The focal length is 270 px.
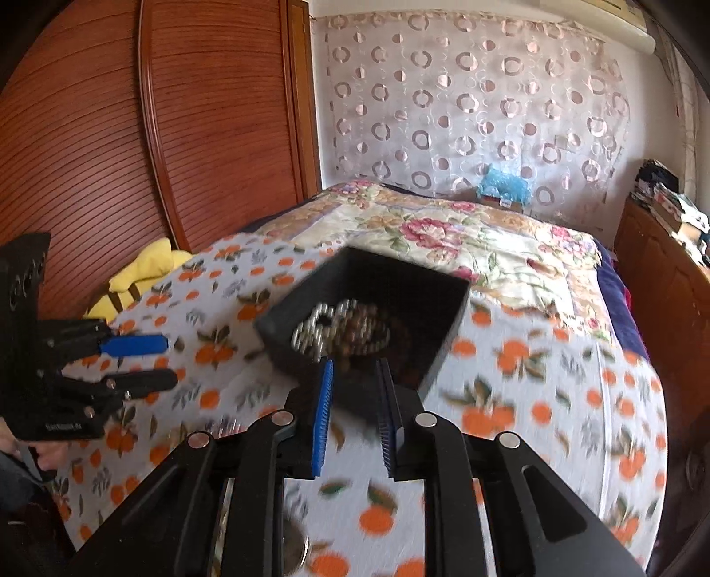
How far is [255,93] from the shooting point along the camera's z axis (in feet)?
2.760

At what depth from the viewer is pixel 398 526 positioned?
0.124 metres

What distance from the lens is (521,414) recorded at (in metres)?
0.171

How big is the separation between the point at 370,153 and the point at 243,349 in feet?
6.811

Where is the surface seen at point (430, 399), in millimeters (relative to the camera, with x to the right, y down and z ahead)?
(59, 76, 194)

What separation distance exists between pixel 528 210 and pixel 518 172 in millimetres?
272

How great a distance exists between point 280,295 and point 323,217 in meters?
0.838

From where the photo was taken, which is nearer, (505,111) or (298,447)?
(298,447)

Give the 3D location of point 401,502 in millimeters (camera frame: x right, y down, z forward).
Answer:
(31, 128, 137)

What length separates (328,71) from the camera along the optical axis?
159.2 cm

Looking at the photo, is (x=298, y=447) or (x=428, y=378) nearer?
(x=298, y=447)

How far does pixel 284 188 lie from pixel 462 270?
0.901 m

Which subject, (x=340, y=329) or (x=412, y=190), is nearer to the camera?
(x=340, y=329)

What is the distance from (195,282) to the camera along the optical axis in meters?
0.342

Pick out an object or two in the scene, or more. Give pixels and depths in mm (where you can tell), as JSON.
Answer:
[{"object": "wooden wardrobe", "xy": [111, 133]}, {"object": "box", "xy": [444, 306], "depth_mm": 228}, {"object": "pearls", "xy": [311, 333], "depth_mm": 233}]

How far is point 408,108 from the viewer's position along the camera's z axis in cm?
157.0

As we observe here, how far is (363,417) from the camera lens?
0.595 ft

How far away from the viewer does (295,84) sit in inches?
38.23
